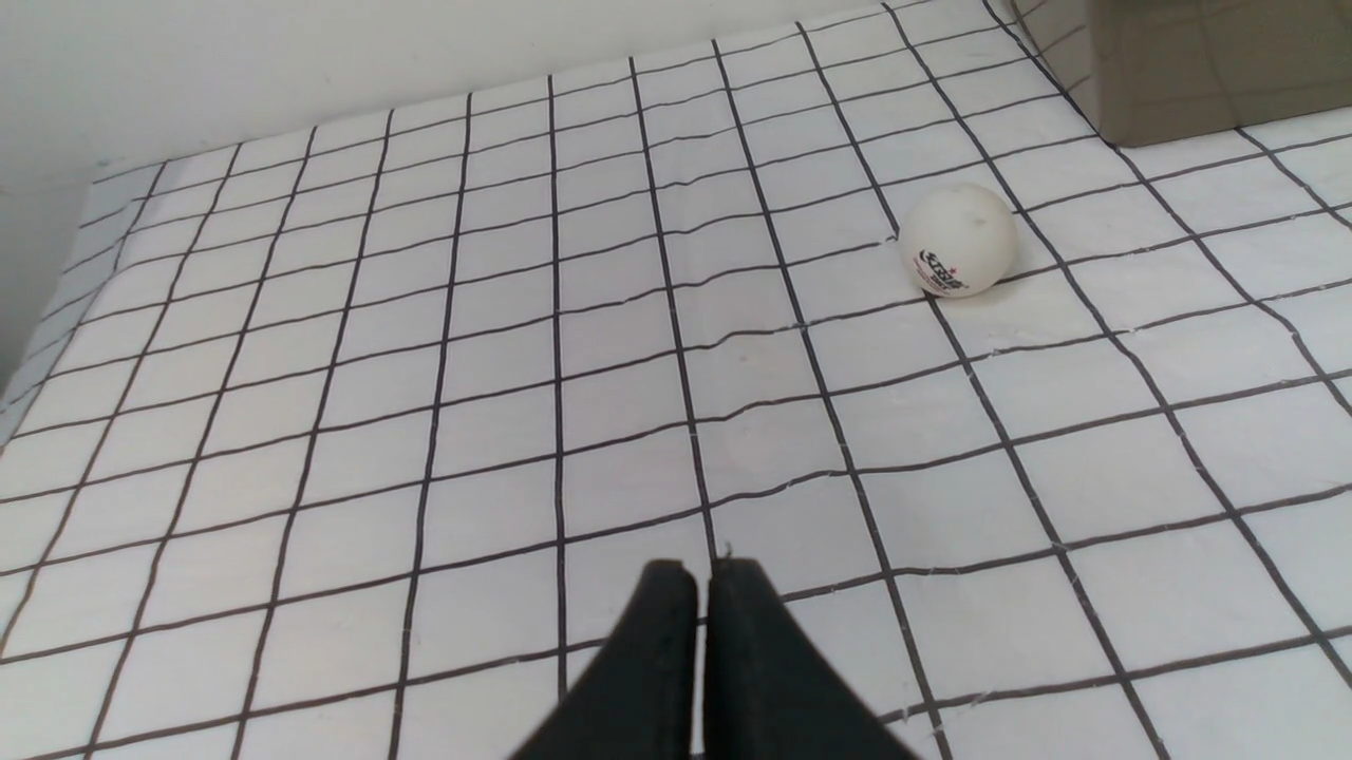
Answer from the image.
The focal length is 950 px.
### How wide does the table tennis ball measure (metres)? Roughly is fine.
0.04

